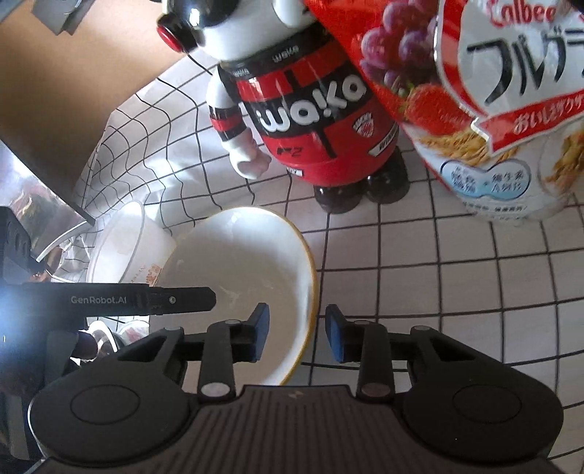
Q: How far is the surface at [350, 67] located from the surface at [517, 206] in centimeters? Tell me briefly.
A: distance from the surface at [350, 67] to the surface at [517, 206] is roughly 14 cm
Q: How far is the surface at [308, 69] located from the surface at [71, 159] in centimeters? Tell me briefly.
A: distance from the surface at [308, 69] to the surface at [71, 159] is roughly 49 cm
Q: How far is the surface at [495, 93] located from the surface at [193, 145] in centimeters? Tell me briefly.
A: distance from the surface at [495, 93] to the surface at [193, 145] is roughly 30 cm
